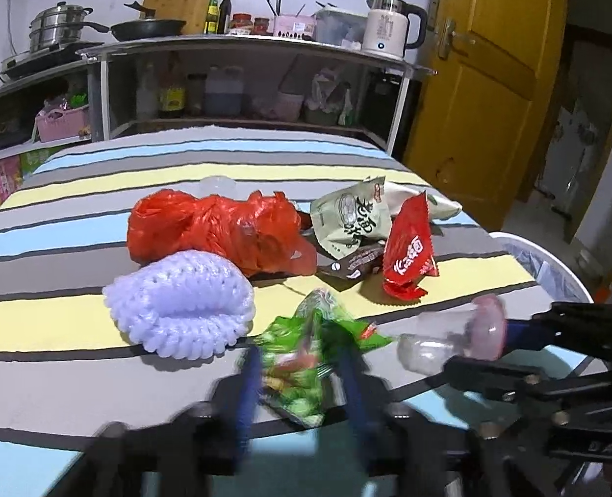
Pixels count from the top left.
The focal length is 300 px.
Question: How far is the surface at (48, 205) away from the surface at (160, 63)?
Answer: 1.019 metres

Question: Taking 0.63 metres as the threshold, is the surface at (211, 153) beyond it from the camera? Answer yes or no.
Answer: no

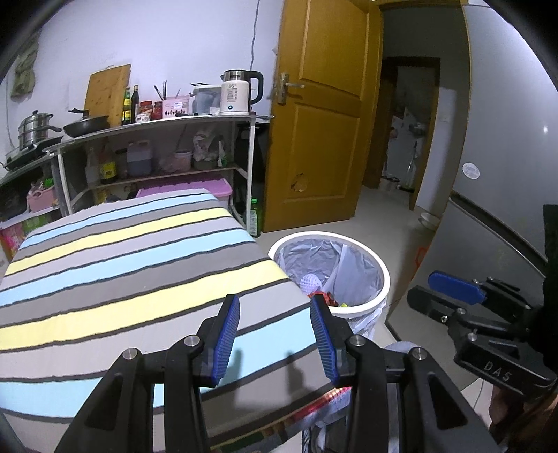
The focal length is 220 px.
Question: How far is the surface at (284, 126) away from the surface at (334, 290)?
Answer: 0.936 metres

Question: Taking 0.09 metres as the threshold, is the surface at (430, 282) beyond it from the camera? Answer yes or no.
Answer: yes

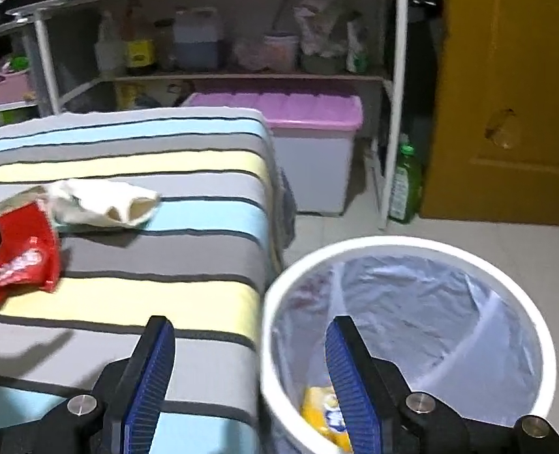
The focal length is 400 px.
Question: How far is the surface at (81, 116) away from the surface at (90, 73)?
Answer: 0.860 metres

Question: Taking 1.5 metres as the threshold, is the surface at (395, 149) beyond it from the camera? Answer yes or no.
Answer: no

